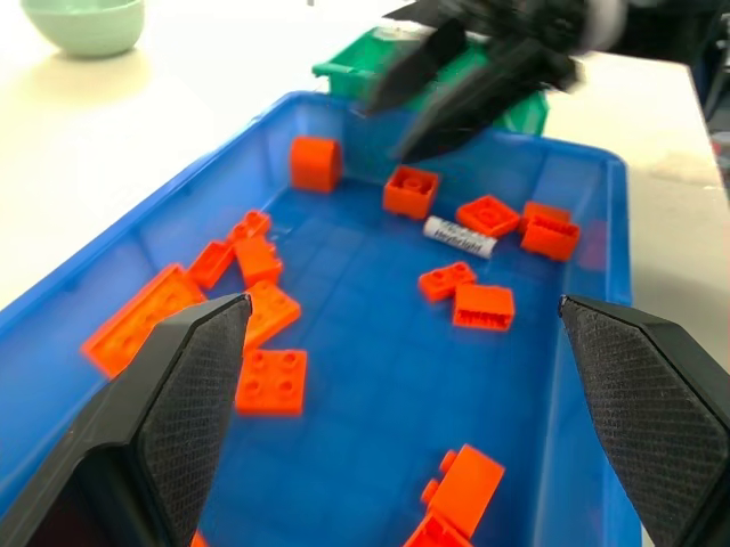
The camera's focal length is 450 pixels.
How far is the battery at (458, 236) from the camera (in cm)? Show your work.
Real span: about 4.5 cm
Opposite edges: (424, 223), (491, 249)
Span in the image = sqrt((491 - 424)^2 + (249 - 223)^2) = 72 px
Depth = focal length * real span / span in the image = 450 * 4.5 / 72 = 28.1 cm
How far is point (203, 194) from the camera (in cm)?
25.0
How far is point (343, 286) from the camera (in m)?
0.261
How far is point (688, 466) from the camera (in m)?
0.061
